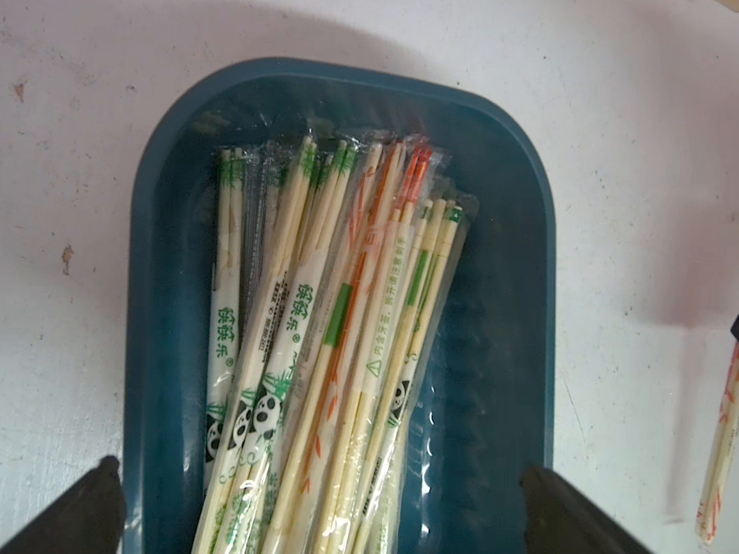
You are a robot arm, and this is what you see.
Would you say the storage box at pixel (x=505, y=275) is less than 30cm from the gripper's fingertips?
Yes
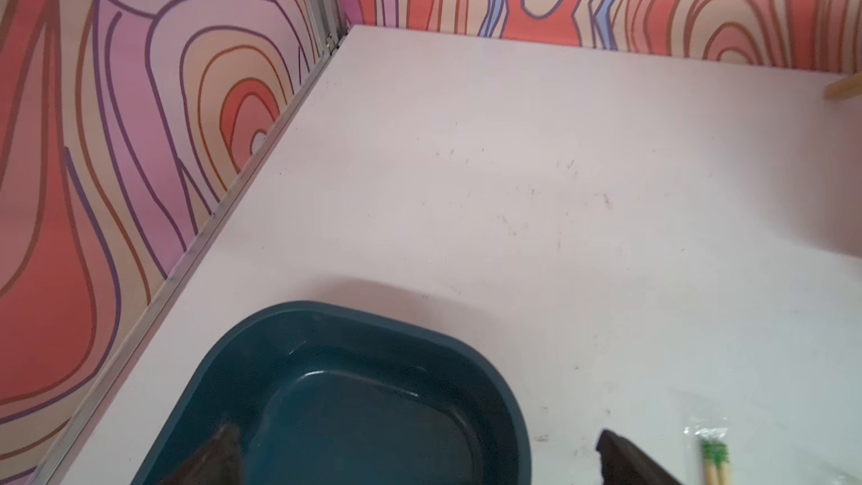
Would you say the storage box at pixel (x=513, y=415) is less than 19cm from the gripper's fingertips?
Yes
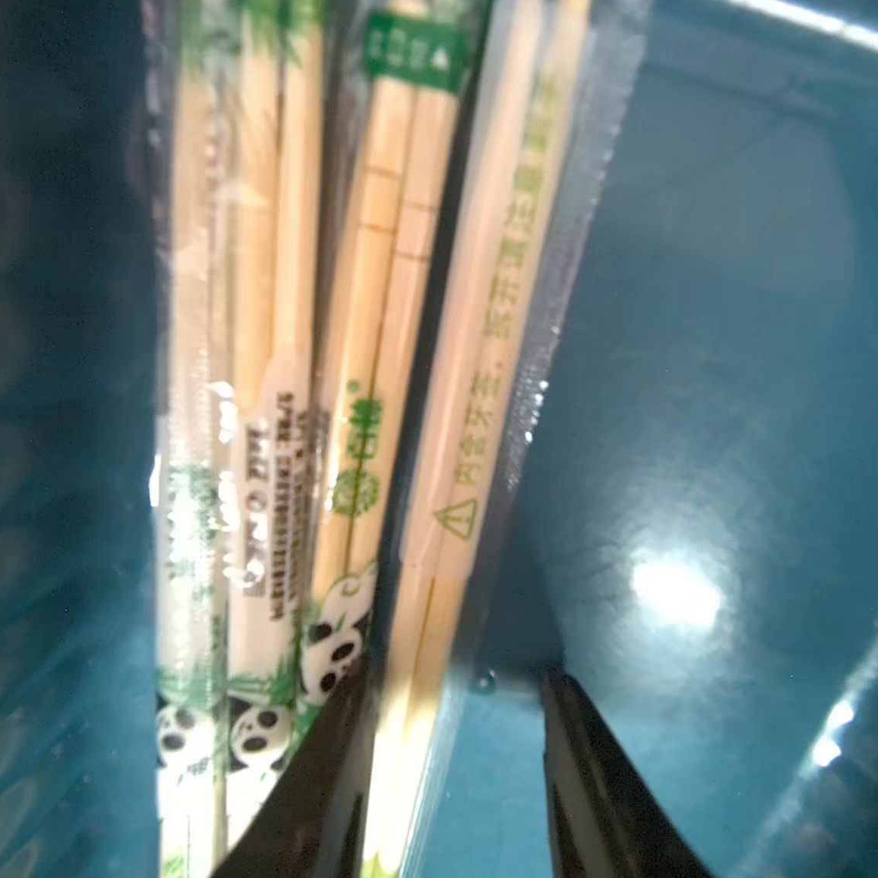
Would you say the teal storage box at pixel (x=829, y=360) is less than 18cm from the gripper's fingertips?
Yes
